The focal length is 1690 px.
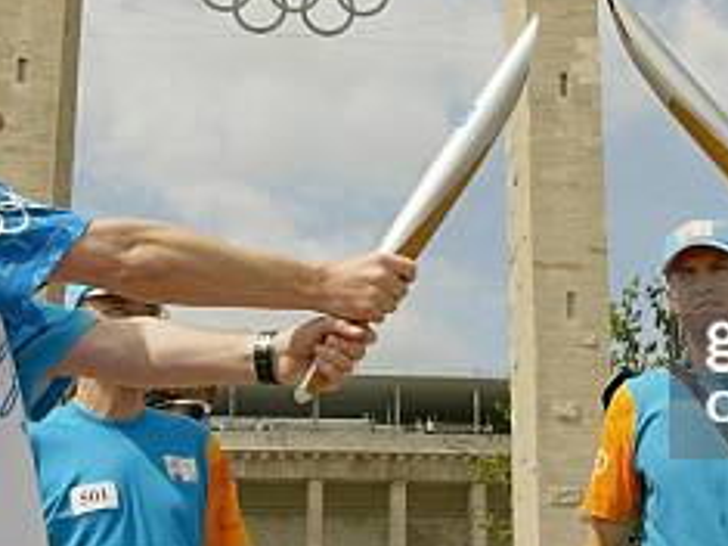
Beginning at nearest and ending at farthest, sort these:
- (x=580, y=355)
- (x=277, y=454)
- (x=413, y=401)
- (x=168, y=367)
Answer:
(x=168, y=367), (x=580, y=355), (x=277, y=454), (x=413, y=401)

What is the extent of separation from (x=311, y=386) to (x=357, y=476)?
189 ft

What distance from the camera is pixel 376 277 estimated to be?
3440 mm

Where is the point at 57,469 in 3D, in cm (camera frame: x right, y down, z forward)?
(-90, 58, 512)

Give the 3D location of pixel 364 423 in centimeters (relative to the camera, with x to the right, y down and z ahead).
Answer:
(3, 570, 6488)

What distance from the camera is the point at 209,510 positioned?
5.75m

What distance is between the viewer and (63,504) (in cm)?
508

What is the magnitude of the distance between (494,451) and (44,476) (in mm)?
54755

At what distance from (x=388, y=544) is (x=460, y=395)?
1084cm

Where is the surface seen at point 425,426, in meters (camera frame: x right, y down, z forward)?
(2.43, 5.92, 65.77)

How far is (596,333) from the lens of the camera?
37.2 meters

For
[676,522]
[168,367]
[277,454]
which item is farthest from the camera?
[277,454]

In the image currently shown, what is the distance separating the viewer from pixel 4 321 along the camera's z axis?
3170mm

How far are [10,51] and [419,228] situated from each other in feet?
121

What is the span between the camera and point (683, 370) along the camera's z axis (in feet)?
15.9

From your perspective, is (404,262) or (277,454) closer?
(404,262)

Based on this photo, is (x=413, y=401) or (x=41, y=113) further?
(x=413, y=401)

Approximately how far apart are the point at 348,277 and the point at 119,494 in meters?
1.94

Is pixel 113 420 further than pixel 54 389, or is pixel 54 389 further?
pixel 113 420

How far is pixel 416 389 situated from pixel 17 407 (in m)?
67.9

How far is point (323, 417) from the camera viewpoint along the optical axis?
73.8 metres

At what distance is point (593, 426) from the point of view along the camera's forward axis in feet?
120

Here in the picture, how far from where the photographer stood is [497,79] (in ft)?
13.3
